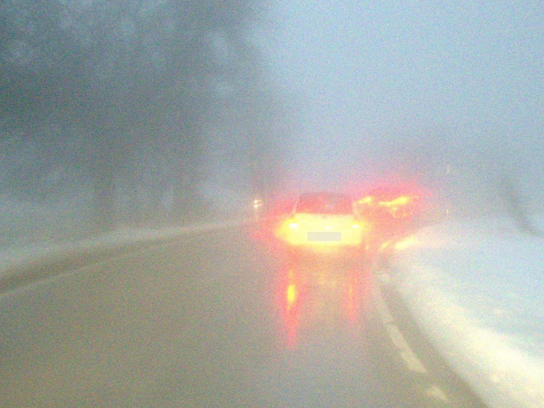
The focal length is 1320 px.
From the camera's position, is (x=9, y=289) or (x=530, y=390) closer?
(x=530, y=390)

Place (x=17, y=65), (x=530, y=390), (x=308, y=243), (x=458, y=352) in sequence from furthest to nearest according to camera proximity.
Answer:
1. (x=308, y=243)
2. (x=17, y=65)
3. (x=458, y=352)
4. (x=530, y=390)

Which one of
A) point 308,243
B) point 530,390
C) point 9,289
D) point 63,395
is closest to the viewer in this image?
point 63,395

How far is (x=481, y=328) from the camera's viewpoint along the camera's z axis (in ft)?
44.6

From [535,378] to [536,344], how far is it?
63.1 inches

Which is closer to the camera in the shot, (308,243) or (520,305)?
(520,305)

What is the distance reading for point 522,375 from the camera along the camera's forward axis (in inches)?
419

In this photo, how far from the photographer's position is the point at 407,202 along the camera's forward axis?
4905 centimetres

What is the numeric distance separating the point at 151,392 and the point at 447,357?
11.0 ft

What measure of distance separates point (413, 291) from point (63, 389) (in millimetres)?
10192

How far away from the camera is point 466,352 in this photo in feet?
40.6

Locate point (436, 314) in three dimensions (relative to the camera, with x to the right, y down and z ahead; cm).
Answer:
(199, 133, 1610)

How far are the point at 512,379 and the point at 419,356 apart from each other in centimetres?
146

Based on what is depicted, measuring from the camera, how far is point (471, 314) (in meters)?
14.9

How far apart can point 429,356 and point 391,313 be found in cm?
368

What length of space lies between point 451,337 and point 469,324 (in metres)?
0.78

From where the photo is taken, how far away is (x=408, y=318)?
604 inches

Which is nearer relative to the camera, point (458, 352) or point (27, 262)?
point (458, 352)

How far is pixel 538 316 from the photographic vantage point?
15.0m

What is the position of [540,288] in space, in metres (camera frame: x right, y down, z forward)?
(3.87, 1.21, 19.12)

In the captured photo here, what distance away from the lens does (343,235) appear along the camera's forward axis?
26090 mm

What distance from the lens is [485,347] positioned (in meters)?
12.5

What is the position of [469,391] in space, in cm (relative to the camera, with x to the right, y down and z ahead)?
(148, 140, 995)
